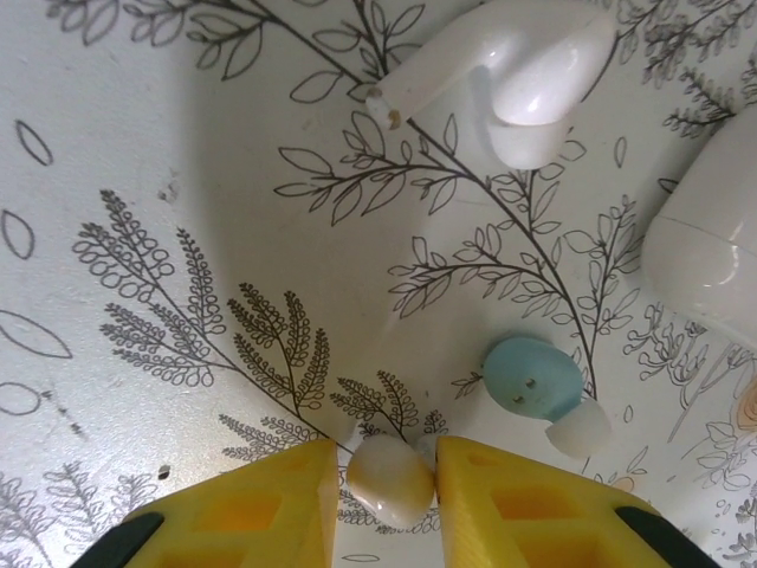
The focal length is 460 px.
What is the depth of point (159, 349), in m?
0.071
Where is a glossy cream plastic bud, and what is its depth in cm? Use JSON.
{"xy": [388, 476], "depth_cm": 8.7}
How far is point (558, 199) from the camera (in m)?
0.085
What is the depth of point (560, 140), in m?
0.071
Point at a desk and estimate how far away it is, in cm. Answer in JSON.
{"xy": [178, 178], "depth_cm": 6.1}
